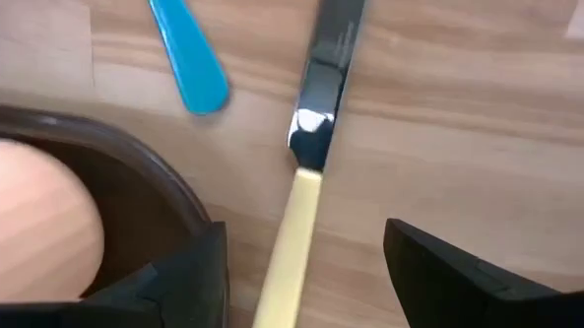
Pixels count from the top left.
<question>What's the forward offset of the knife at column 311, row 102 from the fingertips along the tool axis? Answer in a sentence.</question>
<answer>The fingertips would draw level with the knife at column 311, row 102 after a forward move of 2.5 centimeters.</answer>
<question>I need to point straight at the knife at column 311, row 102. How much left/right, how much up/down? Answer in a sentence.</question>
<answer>The gripper is lined up with the knife at column 311, row 102 once it moves 0.3 centimeters right and 4.0 centimeters up.</answer>
